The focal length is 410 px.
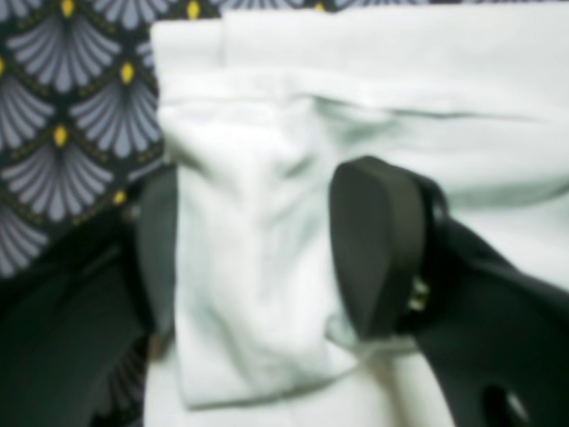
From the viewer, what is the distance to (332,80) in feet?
0.354

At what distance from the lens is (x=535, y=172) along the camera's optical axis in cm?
10.6

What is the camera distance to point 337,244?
0.101 m

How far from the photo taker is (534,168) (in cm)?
10.6

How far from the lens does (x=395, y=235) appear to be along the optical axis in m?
0.078

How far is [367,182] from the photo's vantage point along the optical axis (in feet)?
0.287

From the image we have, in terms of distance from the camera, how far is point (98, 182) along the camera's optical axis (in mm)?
122

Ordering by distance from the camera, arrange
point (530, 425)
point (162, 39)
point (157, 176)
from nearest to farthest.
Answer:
point (530, 425), point (157, 176), point (162, 39)

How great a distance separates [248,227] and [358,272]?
2.8 cm

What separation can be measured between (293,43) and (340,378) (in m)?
0.090

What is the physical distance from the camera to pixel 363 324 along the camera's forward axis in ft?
0.297

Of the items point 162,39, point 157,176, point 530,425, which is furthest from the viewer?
point 162,39

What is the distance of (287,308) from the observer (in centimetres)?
10.1

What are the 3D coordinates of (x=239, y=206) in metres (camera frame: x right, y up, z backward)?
(-0.011, 0.002, -0.100)

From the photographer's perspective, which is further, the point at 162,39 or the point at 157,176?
the point at 162,39

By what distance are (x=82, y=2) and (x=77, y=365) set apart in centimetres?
10.8

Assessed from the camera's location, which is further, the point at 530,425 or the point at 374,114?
the point at 374,114

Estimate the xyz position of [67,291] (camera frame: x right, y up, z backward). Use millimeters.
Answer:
(-36, -13, -66)

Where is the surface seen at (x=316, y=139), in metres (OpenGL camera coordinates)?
(0.008, 0.019, -0.107)

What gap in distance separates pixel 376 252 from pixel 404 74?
5.6 cm

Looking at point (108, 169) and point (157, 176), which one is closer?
point (157, 176)

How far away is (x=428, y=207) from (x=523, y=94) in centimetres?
5.8

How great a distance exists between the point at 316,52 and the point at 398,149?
0.034 m
